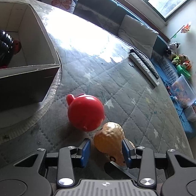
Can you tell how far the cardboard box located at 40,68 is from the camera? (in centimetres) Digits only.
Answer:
13
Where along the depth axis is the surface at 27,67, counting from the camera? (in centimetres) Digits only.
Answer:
12
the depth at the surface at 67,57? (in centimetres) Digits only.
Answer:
28
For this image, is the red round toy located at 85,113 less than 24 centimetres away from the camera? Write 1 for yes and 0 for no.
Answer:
1
